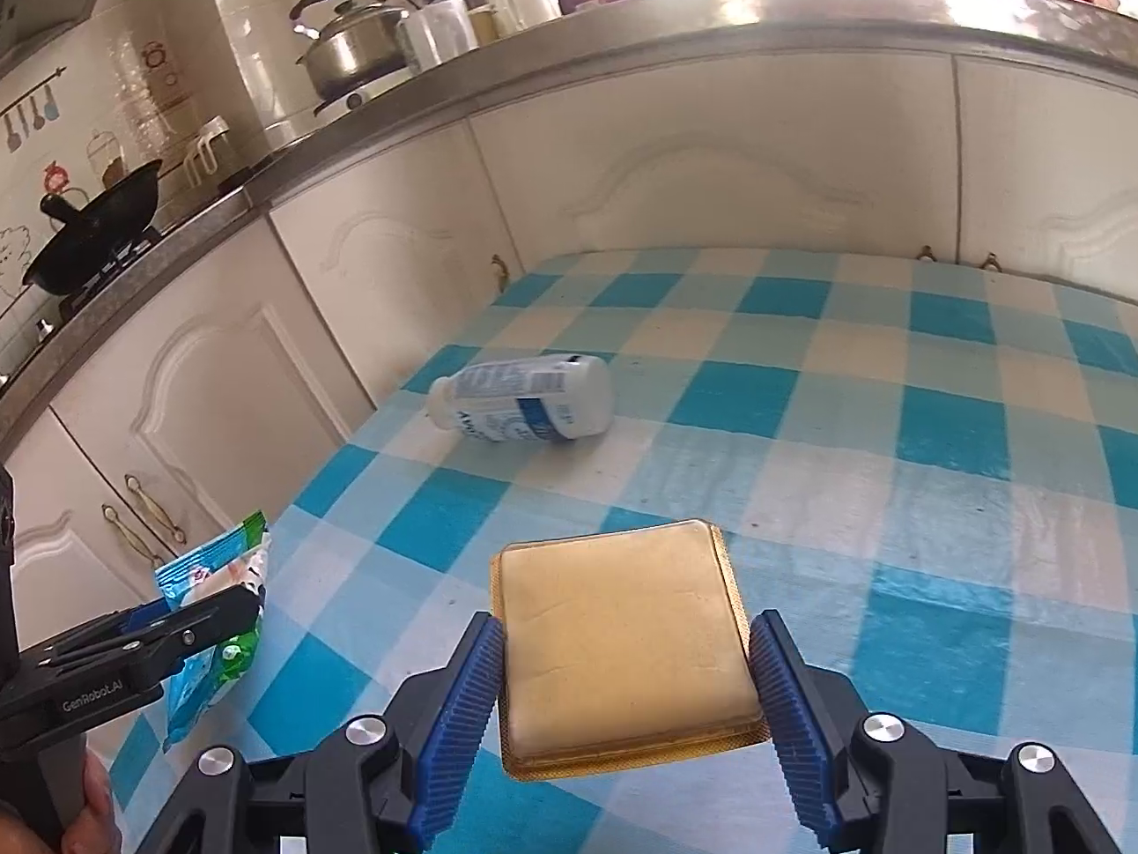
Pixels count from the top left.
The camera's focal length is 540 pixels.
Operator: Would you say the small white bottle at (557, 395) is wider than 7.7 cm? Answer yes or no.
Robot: no
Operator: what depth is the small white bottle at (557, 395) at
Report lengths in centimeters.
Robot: 24.1
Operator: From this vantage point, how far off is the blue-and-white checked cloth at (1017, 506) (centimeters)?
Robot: 18.3
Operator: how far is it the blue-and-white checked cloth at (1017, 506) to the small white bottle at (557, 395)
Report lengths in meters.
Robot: 0.207
